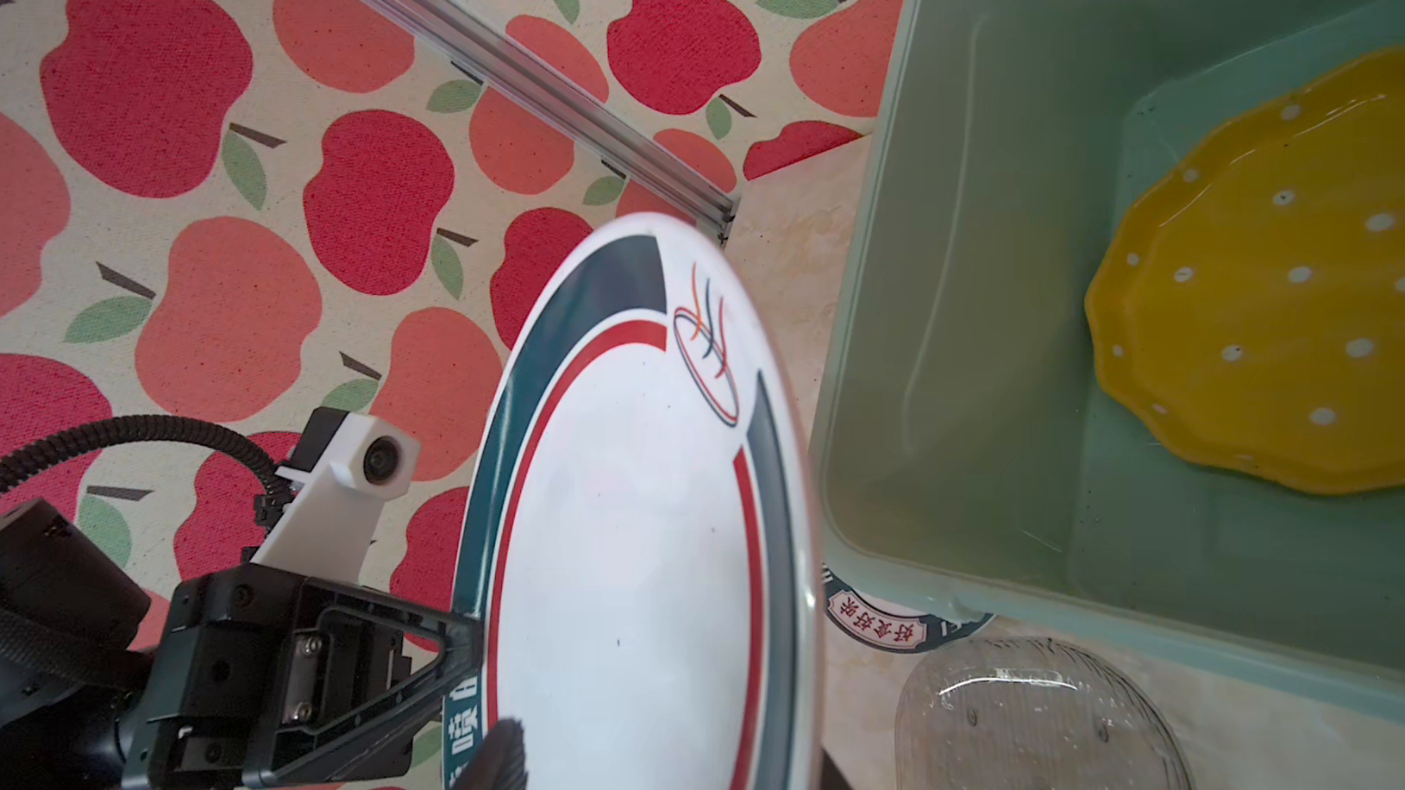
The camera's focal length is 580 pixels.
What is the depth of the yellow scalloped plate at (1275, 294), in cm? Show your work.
Physical size ≈ 18.4 cm
Edges: (1273, 102), (1273, 480)
Size in the image = 480 - 102 = 378 px
Distance = focal length * physical size / size in the image = 580 * 18.4 / 378 = 28.2 cm
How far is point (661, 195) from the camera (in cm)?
79.4
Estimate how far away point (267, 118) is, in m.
0.570
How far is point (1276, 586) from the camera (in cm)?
26.0
